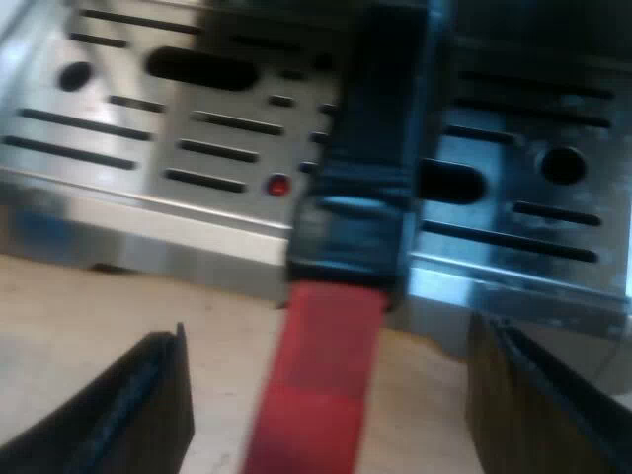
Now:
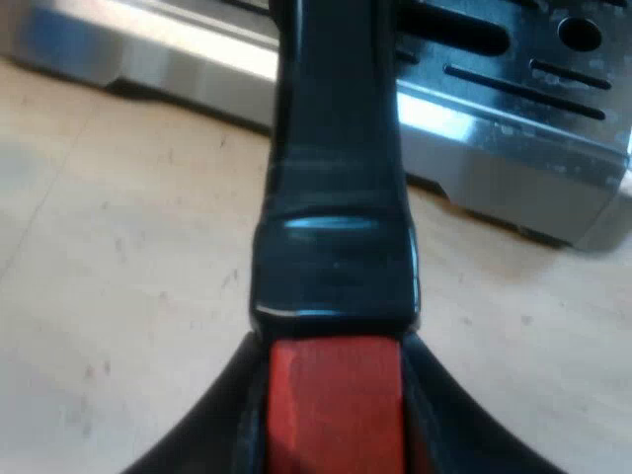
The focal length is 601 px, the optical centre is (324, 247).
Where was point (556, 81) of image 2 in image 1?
[541, 223]
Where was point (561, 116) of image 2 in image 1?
[550, 263]
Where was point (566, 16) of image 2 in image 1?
[546, 147]
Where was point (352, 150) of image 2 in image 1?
moved
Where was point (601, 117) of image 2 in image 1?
[594, 258]
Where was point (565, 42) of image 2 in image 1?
[547, 177]
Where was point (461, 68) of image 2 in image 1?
[442, 223]
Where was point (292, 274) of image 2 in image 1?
moved
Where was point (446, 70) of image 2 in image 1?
[423, 225]
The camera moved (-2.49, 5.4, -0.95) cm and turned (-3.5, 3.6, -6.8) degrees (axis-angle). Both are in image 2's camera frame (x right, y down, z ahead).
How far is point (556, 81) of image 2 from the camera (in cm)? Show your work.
In image 1: (541, 223)
Lens distortion: small
Corrected for the turn = (541, 223) rotated by (3.5, -3.6, 6.8) degrees = (503, 210)
Parallax in y = 210 - 81 = 129 px
Pixels from centre = 210 - 247 = -37 px
Depth = (focal length · move down - pixels from centre · move ahead) / parallax = (601 · 5.4 - (-37) · (-0.95)) / 129 = (3245.4 - 35.15) / 129 = 3210.25 / 129 = 24.9 cm
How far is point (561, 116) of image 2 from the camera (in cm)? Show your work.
In image 1: (550, 263)
Lens distortion: small
Corrected for the turn = (550, 263) rotated by (3.5, -3.6, 6.8) degrees = (506, 250)
Parallax in y = 250 - 116 = 134 px
Pixels from centre = 250 - 247 = 3 px
Depth = (focal length · move down - pixels from centre · move ahead) / parallax = (601 · 5.4 - 3 · (-0.95)) / 134 = (3245.4 - (-2.85)) / 134 = 3248.25 / 134 = 24.2 cm
